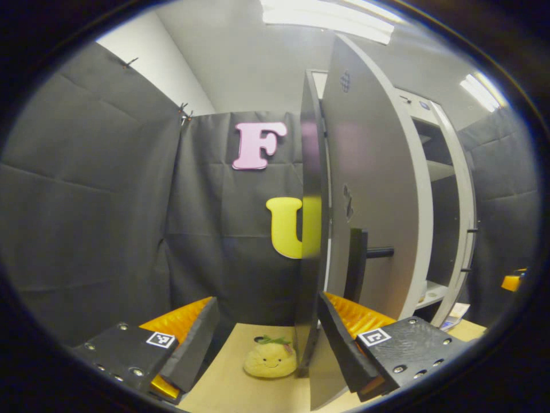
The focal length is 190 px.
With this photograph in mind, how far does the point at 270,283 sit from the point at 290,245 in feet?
0.815

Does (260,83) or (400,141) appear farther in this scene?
(260,83)

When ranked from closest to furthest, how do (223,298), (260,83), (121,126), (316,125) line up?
1. (316,125)
2. (121,126)
3. (223,298)
4. (260,83)

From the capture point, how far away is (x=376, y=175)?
17.7cm

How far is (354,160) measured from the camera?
240mm

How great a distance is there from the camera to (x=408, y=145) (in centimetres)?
11.0

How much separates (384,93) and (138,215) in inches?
33.72

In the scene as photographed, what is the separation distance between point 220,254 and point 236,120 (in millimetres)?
881

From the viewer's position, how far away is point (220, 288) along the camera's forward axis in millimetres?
811

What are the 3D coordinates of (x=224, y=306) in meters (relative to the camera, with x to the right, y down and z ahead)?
(-0.256, 0.595, 0.800)

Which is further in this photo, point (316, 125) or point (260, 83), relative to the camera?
point (260, 83)

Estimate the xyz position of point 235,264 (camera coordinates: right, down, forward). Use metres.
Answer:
(-0.193, 0.320, 0.839)

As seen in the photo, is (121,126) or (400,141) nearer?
(400,141)

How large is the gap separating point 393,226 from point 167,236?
93.7 cm

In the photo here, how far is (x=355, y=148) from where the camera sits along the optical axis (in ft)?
0.762

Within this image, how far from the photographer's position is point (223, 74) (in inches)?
63.76

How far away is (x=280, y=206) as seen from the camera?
2.892ft

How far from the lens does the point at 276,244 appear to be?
2.795 ft

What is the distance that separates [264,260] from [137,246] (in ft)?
1.948

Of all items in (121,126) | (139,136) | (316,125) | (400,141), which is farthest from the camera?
(139,136)

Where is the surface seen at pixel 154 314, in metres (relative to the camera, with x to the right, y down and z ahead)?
(-0.538, 0.557, 0.551)

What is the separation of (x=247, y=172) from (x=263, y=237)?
15.21 inches

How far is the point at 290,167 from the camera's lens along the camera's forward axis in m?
0.937
